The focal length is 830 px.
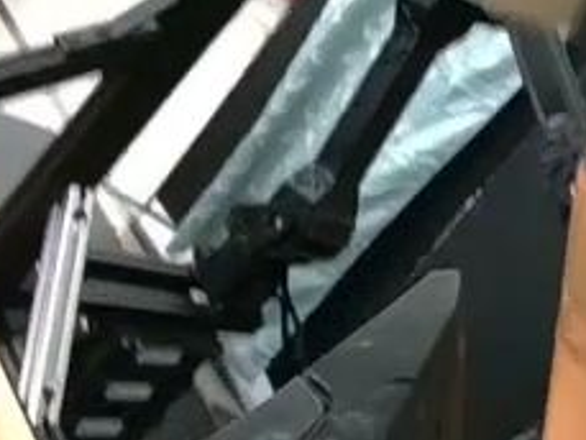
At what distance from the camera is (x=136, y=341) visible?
75.4 centimetres

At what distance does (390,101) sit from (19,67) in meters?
0.314

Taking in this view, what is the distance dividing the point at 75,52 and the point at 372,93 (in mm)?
273

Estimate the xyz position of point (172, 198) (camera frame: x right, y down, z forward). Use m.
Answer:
(-0.353, -0.072, 2.751)

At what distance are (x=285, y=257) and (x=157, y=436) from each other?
0.693 ft

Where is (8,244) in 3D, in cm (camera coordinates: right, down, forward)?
(-18.4, 1.5, 62.2)

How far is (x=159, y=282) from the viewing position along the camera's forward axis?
793mm

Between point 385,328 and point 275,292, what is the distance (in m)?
0.746

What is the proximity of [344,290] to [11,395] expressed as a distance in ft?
5.588

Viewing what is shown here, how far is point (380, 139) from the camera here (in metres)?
0.757

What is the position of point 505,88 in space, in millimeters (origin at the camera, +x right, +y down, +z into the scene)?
(518, -323, 1974)

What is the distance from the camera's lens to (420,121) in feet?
6.679

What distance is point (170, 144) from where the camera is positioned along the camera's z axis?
3116 mm

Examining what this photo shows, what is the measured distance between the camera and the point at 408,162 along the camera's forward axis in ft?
6.731

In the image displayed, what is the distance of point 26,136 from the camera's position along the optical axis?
2653mm

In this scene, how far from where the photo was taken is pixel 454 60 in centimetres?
200.8

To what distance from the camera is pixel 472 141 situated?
202.5 centimetres
